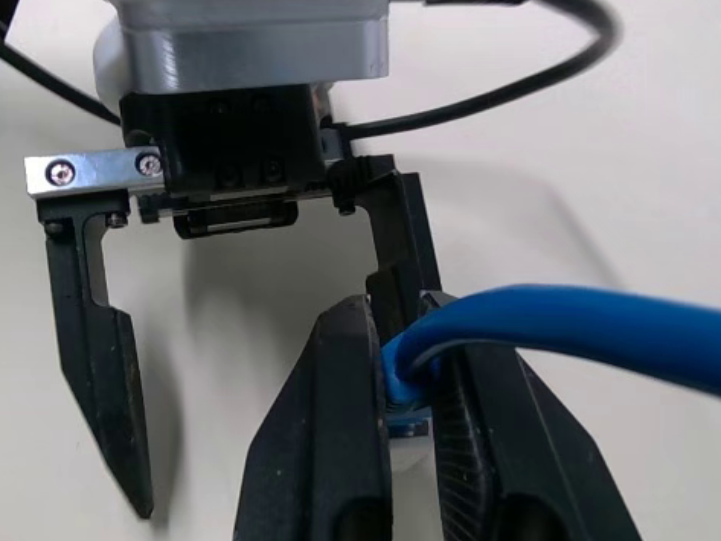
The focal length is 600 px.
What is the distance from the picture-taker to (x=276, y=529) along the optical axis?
0.058m

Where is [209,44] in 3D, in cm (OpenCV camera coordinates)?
(-2.3, -3.4, 9.0)

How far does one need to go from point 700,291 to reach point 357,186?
5.52 inches

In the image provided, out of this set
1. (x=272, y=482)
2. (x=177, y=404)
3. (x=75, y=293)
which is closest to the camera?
(x=272, y=482)

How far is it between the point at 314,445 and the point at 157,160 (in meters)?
0.096

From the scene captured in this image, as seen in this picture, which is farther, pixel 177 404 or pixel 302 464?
pixel 177 404

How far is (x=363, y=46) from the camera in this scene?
3.80 inches

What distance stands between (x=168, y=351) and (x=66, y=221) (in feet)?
0.227

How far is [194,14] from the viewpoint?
8.6 centimetres

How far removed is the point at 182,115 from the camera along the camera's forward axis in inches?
5.12

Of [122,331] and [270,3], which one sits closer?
[270,3]

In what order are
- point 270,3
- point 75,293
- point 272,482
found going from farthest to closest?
1. point 75,293
2. point 270,3
3. point 272,482

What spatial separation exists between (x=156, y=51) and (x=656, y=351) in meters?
0.078

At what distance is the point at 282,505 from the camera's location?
0.060 m

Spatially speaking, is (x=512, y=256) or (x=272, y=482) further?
(x=512, y=256)

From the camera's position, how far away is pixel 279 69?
0.310ft

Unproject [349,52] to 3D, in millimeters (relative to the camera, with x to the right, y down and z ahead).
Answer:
(-2, -35, 96)

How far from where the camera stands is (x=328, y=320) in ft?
0.267

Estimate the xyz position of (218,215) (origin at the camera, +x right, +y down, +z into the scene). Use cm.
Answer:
(-3.6, -1.4, 14.9)

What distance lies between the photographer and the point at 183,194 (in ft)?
0.434

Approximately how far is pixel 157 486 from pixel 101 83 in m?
0.109

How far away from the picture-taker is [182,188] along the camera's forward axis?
0.429ft
